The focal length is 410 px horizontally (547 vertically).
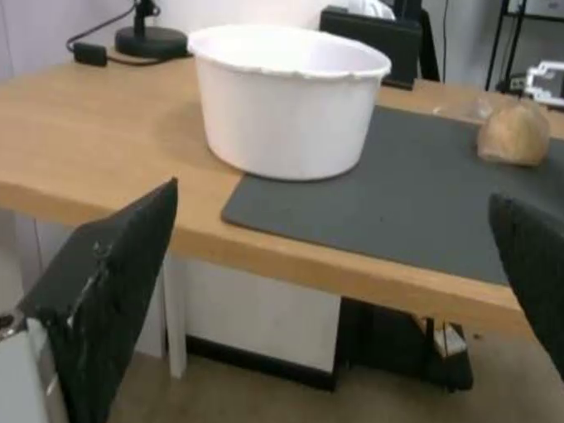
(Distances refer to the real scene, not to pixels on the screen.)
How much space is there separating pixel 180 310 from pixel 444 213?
97.7cm

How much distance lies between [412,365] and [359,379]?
0.573ft

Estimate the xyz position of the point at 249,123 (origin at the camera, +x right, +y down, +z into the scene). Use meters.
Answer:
(-0.031, -0.065, 0.395)

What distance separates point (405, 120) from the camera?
2.027 ft

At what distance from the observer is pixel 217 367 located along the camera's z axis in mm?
1301

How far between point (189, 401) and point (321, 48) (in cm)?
94.6

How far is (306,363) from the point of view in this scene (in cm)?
125.3

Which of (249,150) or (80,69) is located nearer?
(249,150)

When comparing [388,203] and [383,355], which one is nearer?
[388,203]

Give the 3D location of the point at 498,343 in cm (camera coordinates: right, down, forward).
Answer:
(82.3, 37.6, 148.7)

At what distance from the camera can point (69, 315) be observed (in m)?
0.077

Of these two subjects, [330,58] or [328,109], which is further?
[330,58]

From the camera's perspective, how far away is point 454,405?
4.147ft

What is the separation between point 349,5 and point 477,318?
2.113 ft

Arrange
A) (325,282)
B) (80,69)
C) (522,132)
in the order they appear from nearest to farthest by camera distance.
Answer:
1. (325,282)
2. (522,132)
3. (80,69)

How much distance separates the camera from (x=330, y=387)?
49.52 inches

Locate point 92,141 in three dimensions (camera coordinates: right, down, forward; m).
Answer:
(-0.217, -0.060, 0.469)

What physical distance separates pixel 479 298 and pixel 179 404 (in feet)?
3.520

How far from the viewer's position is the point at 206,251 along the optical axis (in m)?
0.353

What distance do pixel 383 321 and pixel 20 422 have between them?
145.2cm

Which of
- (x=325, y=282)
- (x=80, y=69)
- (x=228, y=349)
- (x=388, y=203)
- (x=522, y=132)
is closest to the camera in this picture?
(x=325, y=282)

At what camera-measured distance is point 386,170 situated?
0.462m

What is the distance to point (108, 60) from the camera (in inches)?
28.05
